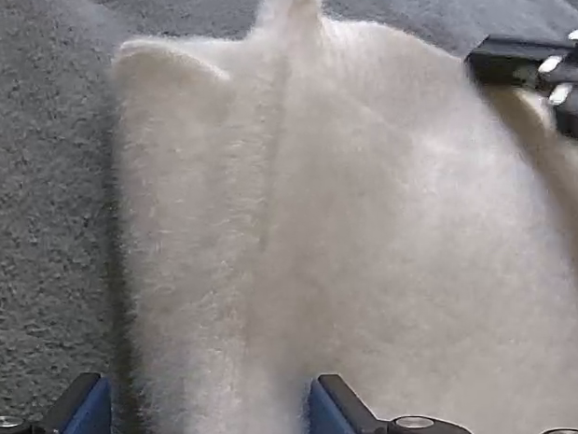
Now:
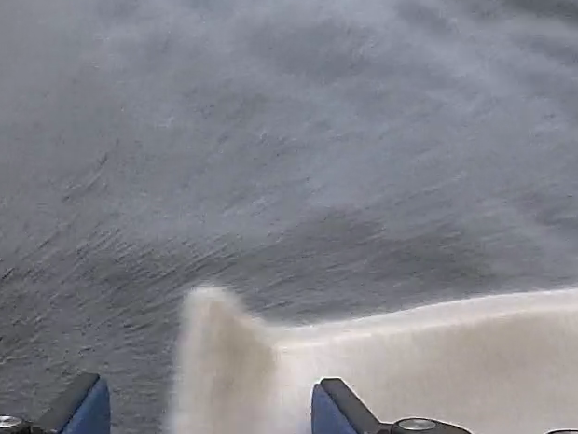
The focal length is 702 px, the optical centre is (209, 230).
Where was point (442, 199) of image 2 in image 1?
[442, 11]
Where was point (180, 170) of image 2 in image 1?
out of view
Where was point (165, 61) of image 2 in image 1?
out of view
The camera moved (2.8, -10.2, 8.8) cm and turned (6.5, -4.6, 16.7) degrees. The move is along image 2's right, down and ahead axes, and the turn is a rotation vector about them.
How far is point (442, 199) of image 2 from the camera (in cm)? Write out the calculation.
Match in image 1: (442, 11)
Lens distortion: too large to triangulate
Depth by eye: about 26.7 cm
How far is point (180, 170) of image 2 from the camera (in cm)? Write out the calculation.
Match in image 1: out of view, so can't triangulate
Depth by eye: about 25.6 cm
